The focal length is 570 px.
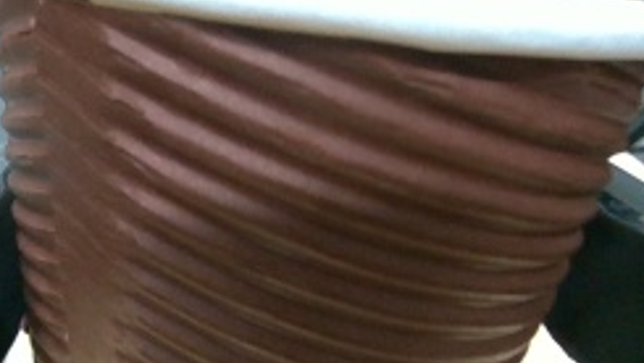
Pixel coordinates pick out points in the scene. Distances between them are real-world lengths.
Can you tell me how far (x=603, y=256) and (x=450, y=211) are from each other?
1.34 inches

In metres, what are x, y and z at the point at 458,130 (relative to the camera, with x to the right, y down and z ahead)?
(0.012, -0.005, 0.055)

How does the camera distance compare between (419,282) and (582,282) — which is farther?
(582,282)

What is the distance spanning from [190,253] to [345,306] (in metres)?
0.017

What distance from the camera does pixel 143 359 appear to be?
0.065m

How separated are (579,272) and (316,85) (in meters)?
0.053

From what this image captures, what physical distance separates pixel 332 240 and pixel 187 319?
1.8 cm

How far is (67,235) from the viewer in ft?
0.207

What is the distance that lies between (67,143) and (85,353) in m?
0.028

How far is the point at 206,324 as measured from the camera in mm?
62

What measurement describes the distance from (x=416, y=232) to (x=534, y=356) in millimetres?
243

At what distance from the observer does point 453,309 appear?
6.5 cm

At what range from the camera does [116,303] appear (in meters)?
0.063

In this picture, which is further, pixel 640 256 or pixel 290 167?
pixel 640 256

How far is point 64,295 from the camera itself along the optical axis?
0.067m

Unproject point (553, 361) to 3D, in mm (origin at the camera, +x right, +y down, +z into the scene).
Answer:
(98, 77, 272)

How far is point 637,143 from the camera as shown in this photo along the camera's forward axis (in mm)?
1421

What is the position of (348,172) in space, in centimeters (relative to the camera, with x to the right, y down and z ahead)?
(0.2, -0.1, 5.4)

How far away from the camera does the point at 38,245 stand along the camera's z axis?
6.8 cm

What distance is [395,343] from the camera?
0.214 feet
